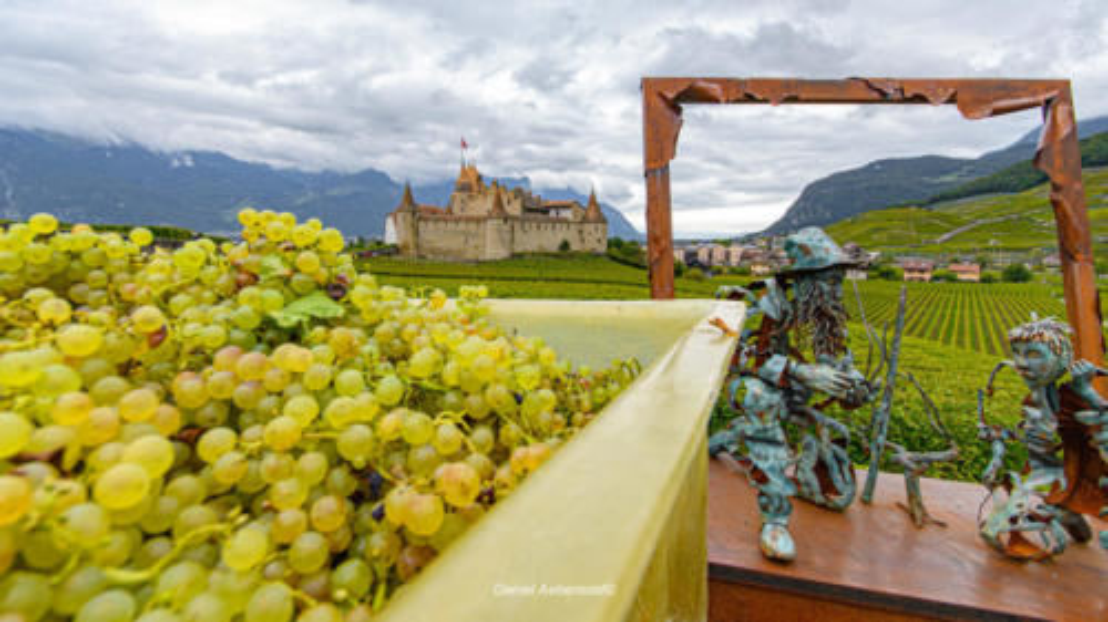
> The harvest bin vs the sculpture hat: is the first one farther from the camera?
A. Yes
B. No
B. No
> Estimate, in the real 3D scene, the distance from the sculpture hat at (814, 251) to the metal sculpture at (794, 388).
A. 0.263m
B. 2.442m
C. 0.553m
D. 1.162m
A. 0.263m
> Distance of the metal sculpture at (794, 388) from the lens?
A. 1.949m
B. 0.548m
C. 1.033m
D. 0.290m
C. 1.033m
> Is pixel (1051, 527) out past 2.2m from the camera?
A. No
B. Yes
A. No
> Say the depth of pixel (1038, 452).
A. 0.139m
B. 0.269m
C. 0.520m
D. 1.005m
D. 1.005m
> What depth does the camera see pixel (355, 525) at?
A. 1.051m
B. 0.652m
B. 0.652m
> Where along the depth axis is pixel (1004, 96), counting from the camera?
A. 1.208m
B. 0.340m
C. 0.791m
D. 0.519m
A. 1.208m
